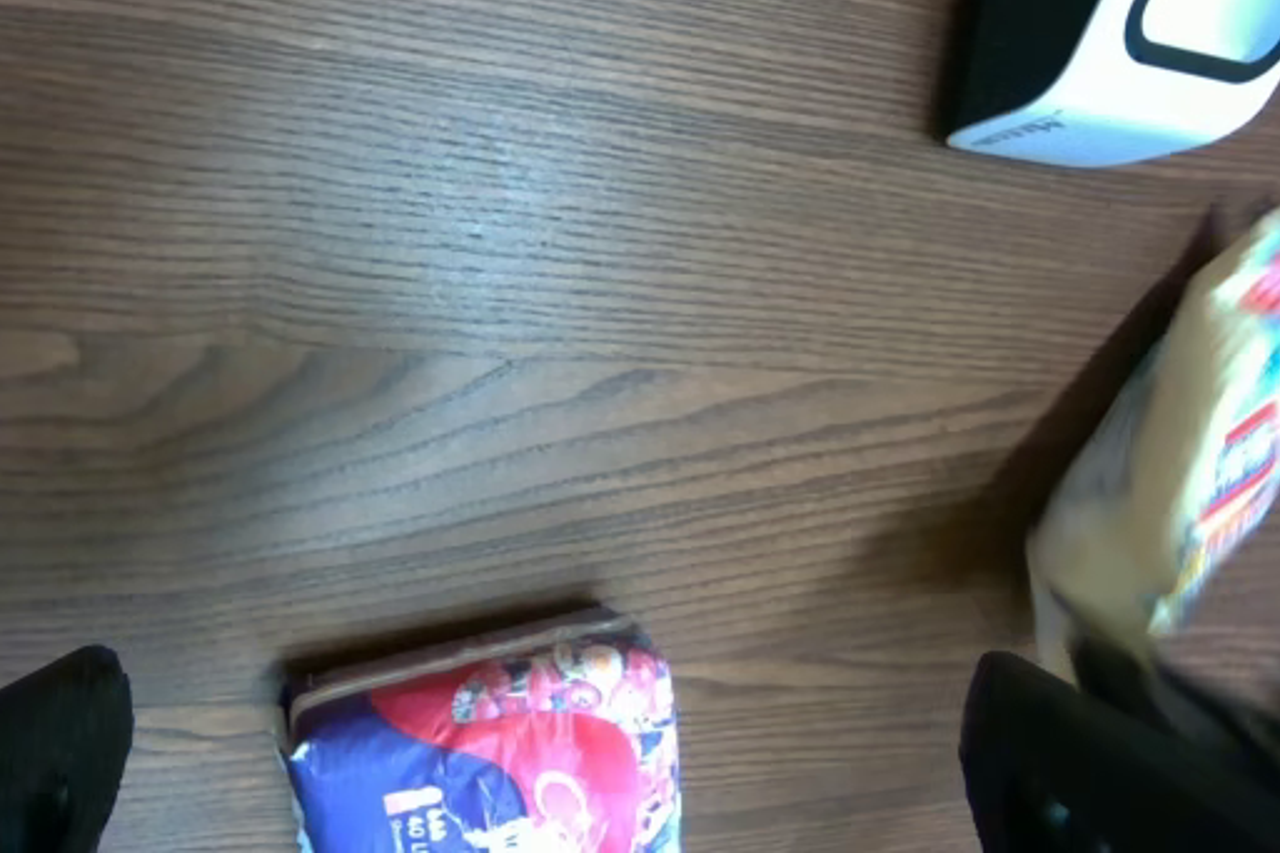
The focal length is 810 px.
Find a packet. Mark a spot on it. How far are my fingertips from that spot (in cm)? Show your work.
Where the fingertips would meet: pixel (525, 692), depth ≈ 9.5 cm
Packet: pixel (490, 742), depth ≈ 24.2 cm
Forward = object depth - fingertip depth = 24.2 - 9.5 = 14.7 cm
Right of the fingertips ≈ -1.2 cm
Down from the fingertips ≈ 6.7 cm
Straight-line distance = sqrt(forward^2 + right^2 + down^2) = sqrt(14.7^2 + (-1.2)^2 + 6.7^2) = 16.2 cm
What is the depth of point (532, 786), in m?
0.244
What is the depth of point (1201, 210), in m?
0.359
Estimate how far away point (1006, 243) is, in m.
0.330
